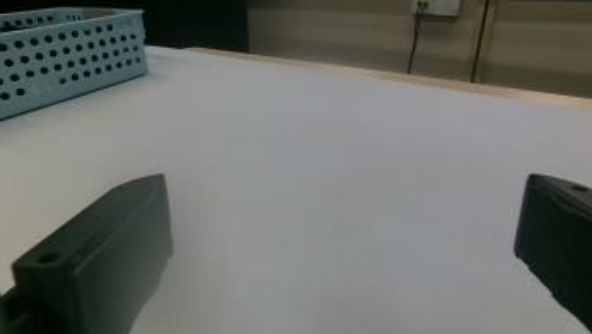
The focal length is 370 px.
lens-to-basket at (36, 62) distance:
0.406 m
point (488, 278) distance from lens:
0.186 m
range to point (210, 108):
0.407 m
range to point (408, 67):
1.511 m
point (575, 222) depth:
0.073 m
